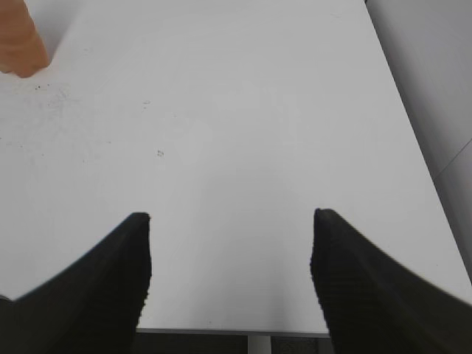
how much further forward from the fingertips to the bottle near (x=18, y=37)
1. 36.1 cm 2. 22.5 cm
1.
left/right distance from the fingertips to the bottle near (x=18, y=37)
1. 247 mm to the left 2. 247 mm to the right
1.
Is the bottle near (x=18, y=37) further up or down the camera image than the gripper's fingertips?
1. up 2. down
1.
